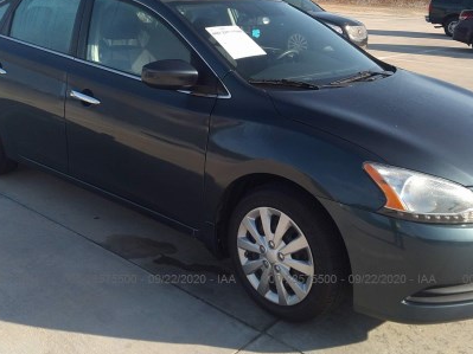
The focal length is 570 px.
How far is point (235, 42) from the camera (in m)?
3.35
